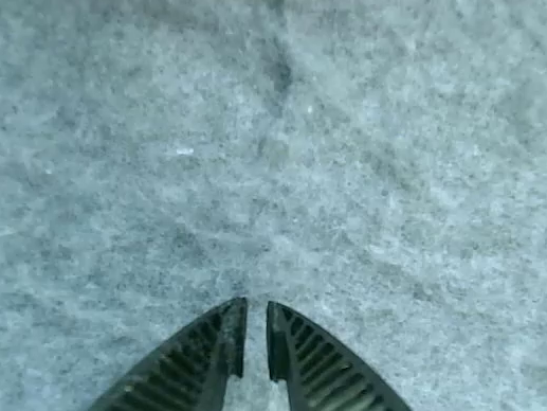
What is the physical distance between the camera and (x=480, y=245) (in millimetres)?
137

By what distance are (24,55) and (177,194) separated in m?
0.057

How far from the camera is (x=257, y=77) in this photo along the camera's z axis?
0.141 m

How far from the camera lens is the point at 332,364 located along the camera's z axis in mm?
98

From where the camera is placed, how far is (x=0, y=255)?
0.423 feet

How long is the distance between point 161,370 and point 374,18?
0.115m

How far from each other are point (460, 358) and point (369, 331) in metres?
0.028

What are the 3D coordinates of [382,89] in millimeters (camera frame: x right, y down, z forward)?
(32, -34, 142)

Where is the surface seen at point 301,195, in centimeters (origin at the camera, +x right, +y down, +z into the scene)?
(0.8, -0.3, 13.6)

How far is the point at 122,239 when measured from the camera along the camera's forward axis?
0.432 ft

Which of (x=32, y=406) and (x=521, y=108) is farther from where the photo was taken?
(x=521, y=108)

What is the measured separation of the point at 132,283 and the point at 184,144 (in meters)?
0.041

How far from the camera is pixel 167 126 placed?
138 mm

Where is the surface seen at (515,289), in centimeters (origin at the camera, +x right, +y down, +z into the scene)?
(7.1, 2.5, 13.6)

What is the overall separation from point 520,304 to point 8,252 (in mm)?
143

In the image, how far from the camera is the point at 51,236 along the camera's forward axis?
131mm

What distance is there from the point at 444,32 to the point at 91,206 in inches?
4.54

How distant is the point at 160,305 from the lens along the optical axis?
13.0 centimetres

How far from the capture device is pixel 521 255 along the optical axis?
0.138m
